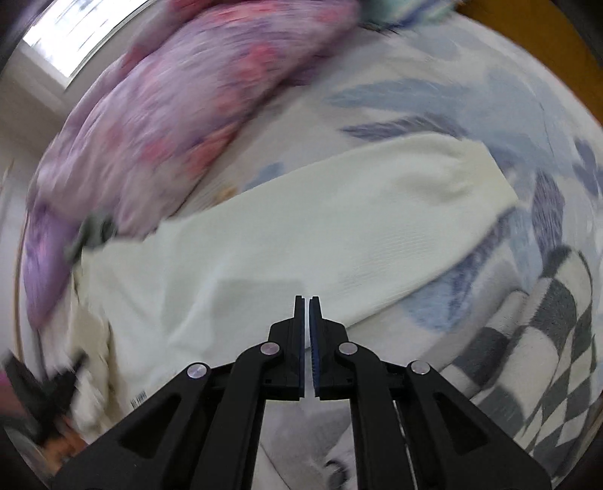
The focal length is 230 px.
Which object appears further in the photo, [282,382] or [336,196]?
[336,196]

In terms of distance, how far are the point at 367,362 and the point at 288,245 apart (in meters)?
0.141

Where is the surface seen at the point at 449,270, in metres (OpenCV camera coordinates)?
(0.125, 0.020, 0.164)

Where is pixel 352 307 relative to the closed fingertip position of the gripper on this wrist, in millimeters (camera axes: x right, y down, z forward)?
(40, 10, 40)

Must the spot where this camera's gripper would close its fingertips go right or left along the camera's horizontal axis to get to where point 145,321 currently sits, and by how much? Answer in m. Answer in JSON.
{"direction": "left", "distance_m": 0.190}

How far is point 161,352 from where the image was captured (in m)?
0.211

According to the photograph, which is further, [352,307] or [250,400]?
[352,307]

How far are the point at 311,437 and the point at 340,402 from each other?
46mm

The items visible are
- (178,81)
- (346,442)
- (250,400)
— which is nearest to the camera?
(250,400)

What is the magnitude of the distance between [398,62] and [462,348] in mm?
374

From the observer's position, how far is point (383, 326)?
171 millimetres

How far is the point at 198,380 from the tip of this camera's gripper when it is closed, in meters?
0.078

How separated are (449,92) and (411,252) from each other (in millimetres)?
241

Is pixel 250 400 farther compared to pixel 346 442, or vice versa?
pixel 346 442

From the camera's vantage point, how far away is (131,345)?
226 millimetres

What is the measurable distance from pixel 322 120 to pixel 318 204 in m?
0.126

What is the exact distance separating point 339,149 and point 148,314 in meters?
0.294

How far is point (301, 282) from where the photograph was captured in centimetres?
18.7

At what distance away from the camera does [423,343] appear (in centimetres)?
15.5

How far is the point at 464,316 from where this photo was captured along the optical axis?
0.150m

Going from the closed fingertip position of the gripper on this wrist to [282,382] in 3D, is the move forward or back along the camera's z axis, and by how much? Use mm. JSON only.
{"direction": "back", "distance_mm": 66}

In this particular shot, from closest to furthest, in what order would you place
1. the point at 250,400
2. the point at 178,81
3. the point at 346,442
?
1. the point at 250,400
2. the point at 346,442
3. the point at 178,81

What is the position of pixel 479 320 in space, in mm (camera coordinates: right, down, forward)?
(151, 63, 143)

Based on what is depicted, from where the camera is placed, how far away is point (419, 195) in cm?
18.0

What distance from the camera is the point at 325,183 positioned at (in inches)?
7.97

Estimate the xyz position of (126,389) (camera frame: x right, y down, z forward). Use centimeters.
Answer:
(-24.7, 20.4, 21.1)

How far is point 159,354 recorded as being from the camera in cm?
21.1
